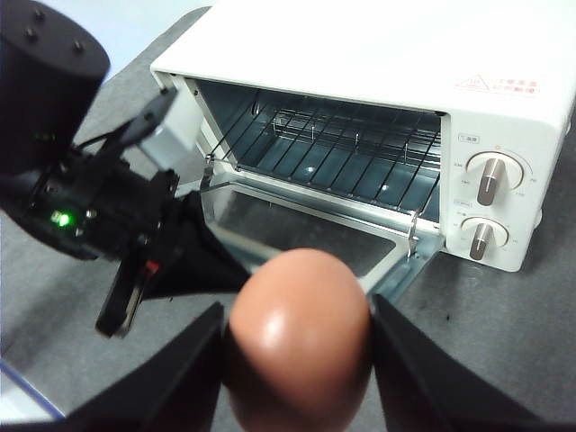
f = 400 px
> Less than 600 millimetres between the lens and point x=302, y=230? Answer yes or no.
Yes.
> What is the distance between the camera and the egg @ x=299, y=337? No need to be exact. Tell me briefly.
The camera depth at the egg @ x=299, y=337 is 96 millimetres.
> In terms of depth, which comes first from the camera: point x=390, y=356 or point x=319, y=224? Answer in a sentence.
Checking point x=390, y=356 against point x=319, y=224, the one with less depth is point x=390, y=356.
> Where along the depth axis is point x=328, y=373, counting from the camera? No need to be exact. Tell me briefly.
From the lens, point x=328, y=373 is about 96 millimetres away.
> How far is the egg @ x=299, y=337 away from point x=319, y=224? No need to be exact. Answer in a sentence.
Measured in 3D, the distance from the egg @ x=299, y=337 to point x=319, y=224 is 395 millimetres.
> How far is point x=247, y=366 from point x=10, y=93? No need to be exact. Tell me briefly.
Between point x=247, y=366 and point x=10, y=93, the distance is 186 millimetres.
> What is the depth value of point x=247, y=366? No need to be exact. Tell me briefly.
Point x=247, y=366 has a depth from the camera of 98 millimetres.
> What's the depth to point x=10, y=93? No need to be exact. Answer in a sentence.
The estimated depth of point x=10, y=93 from the camera is 196 millimetres.
